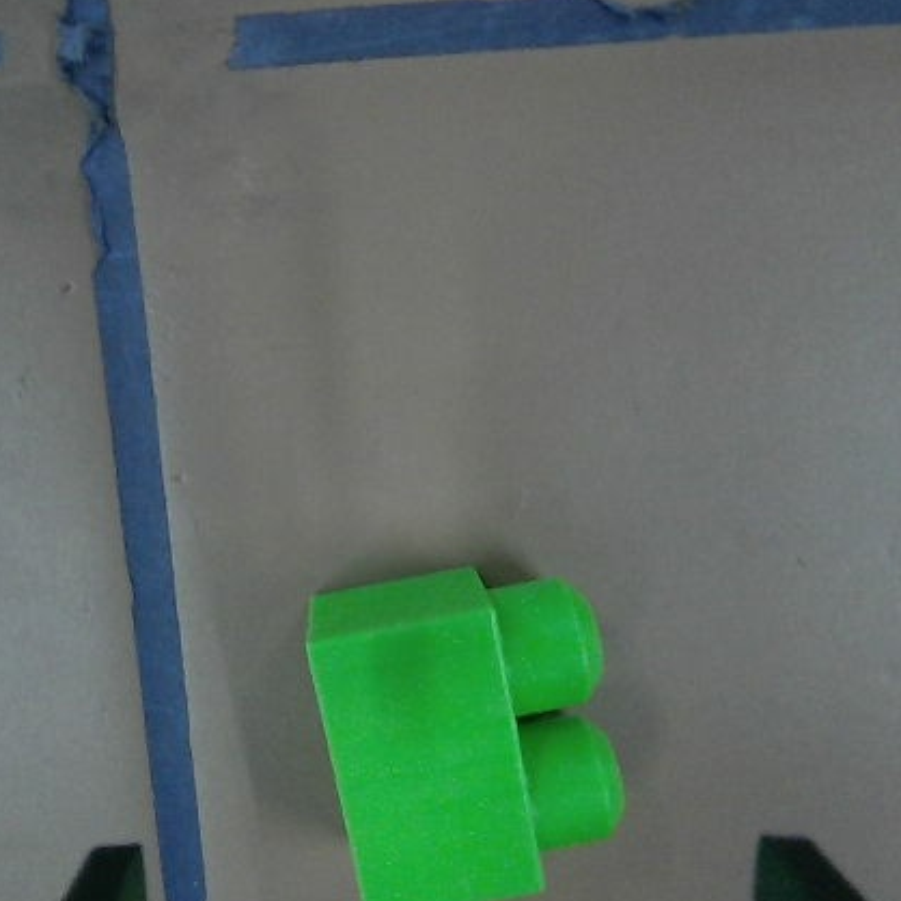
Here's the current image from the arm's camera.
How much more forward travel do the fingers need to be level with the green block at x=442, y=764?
About 3.7 cm, forward only.
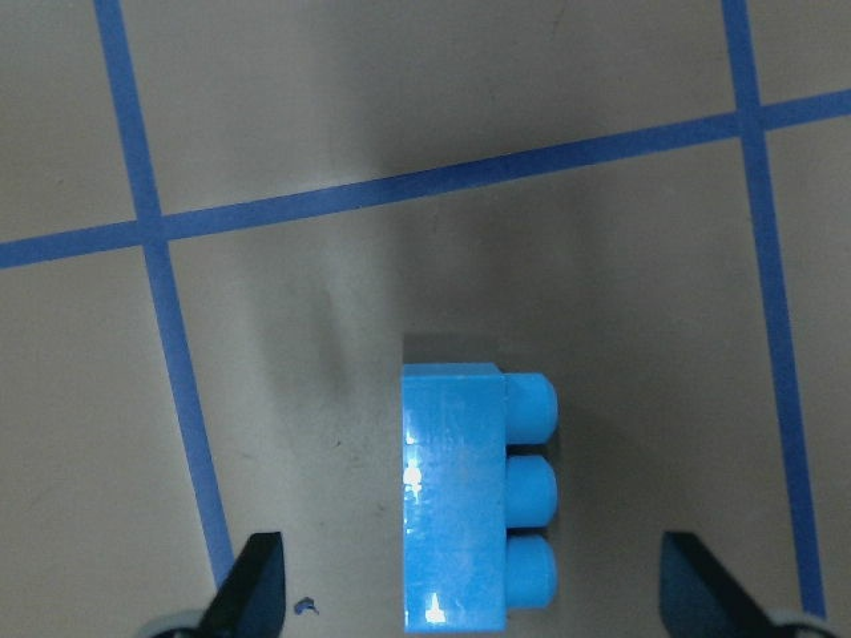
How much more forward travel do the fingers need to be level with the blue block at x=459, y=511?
About 3.8 cm, forward only.
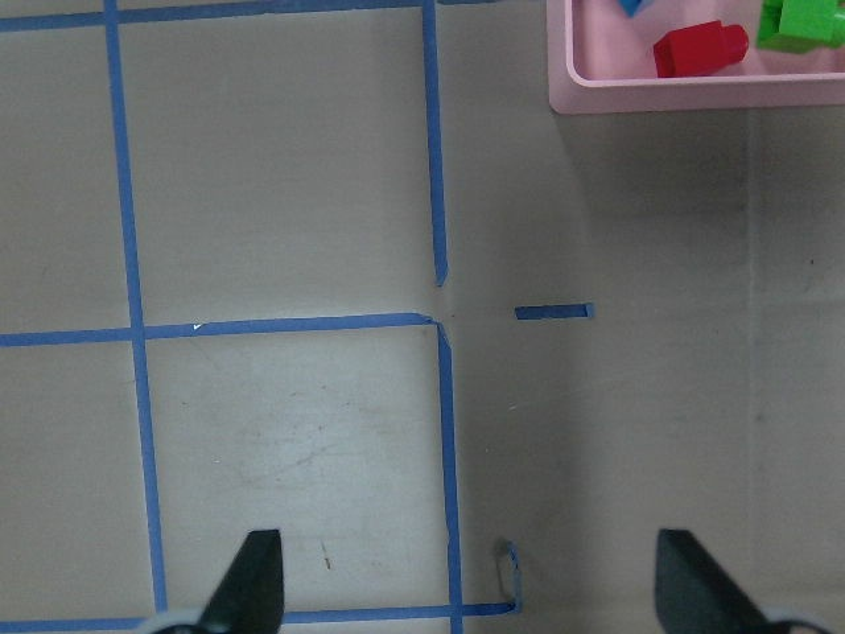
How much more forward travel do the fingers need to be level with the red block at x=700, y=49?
About 29.3 cm, forward only.
